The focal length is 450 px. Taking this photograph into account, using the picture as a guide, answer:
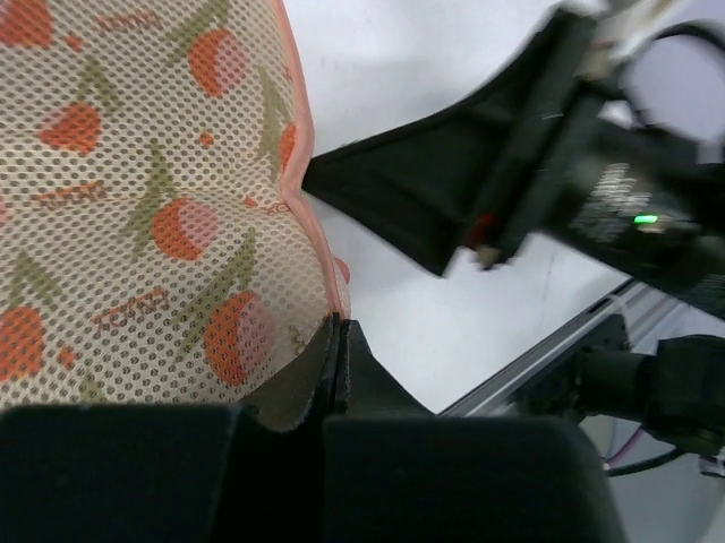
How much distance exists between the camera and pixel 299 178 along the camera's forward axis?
8.20 inches

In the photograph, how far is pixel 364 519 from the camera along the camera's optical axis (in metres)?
0.03

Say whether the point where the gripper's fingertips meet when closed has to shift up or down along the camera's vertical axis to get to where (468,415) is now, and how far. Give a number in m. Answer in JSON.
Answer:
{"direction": "down", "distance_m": 0.097}

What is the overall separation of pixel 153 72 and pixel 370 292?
0.594 feet

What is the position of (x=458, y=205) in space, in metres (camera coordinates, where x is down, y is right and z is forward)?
(-0.027, 0.039, 0.176)

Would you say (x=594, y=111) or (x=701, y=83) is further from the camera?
(x=701, y=83)

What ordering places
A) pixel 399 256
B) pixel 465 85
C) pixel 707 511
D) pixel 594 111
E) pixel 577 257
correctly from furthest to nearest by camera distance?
pixel 707 511, pixel 577 257, pixel 465 85, pixel 399 256, pixel 594 111

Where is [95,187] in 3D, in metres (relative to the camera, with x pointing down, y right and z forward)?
(-0.040, -0.122, 0.201)

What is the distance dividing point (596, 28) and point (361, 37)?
0.21 meters

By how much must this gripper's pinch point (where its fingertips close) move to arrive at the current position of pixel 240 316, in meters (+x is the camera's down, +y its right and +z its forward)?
(0.000, -0.046, 0.043)

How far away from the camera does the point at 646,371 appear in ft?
1.25

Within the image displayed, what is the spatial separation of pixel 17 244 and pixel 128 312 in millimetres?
54

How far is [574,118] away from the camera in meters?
0.15

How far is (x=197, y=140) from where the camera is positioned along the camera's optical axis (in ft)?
0.72

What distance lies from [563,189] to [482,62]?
26.2 centimetres

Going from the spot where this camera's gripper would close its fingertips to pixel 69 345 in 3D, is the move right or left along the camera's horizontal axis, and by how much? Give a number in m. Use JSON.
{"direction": "left", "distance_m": 0.109}

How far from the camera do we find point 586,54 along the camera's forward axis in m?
0.14

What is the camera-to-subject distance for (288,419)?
69 mm

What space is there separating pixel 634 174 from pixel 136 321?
0.21 metres

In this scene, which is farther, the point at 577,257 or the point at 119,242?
the point at 577,257

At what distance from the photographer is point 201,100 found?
219mm

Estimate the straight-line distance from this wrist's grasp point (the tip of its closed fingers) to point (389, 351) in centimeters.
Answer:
17.3

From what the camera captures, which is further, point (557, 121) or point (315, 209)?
point (315, 209)

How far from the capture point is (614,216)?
174 mm

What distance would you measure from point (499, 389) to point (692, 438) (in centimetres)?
14.3

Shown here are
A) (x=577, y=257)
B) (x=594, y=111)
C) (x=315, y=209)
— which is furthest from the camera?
(x=577, y=257)

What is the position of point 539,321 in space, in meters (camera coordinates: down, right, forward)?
(0.045, 0.171, 0.423)
